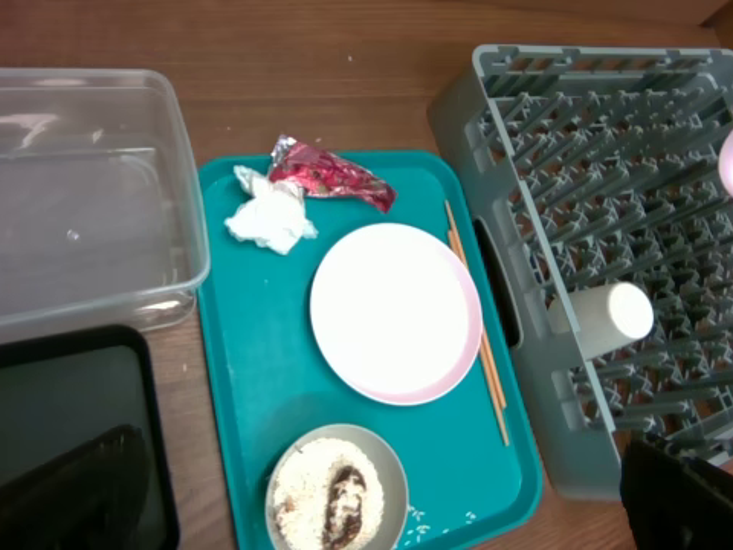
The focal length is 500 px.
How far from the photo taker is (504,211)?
52.7 cm

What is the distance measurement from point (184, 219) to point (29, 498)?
366mm

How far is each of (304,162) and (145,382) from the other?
25.1cm

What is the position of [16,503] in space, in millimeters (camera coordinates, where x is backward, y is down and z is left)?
(-65, 29, 45)

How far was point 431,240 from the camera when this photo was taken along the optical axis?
0.54m

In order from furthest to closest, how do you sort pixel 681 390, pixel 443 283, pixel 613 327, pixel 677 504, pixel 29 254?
1. pixel 681 390
2. pixel 443 283
3. pixel 613 327
4. pixel 29 254
5. pixel 677 504

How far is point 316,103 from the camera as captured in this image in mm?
569

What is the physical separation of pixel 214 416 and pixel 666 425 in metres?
0.52

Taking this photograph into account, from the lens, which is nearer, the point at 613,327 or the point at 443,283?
the point at 613,327

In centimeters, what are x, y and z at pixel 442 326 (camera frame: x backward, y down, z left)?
(-52.9, 5.5, -8.1)

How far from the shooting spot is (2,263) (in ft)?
1.37

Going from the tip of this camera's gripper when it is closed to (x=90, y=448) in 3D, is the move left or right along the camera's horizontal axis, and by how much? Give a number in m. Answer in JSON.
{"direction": "left", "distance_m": 0.047}

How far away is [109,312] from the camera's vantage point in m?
0.37

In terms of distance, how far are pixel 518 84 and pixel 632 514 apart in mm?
609

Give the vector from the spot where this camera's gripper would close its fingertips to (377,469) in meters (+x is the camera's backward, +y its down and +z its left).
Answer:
(-0.346, 0.139, -0.007)

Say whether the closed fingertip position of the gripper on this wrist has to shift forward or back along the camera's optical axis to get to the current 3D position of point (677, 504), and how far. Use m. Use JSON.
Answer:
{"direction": "back", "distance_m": 0.019}

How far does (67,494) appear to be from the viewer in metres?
0.07

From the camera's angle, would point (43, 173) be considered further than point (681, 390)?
No

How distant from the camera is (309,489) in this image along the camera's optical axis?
1.404 feet

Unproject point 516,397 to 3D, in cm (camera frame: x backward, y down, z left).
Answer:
(-52.3, 13.1, -16.1)

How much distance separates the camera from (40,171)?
448 millimetres

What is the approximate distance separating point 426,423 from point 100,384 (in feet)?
0.97

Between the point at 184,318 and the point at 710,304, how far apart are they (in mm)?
663

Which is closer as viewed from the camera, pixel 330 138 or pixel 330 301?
pixel 330 301

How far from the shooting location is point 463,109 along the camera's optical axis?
557 mm

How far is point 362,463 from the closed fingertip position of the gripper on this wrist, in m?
0.37

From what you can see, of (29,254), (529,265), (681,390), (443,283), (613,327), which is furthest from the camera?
(681,390)
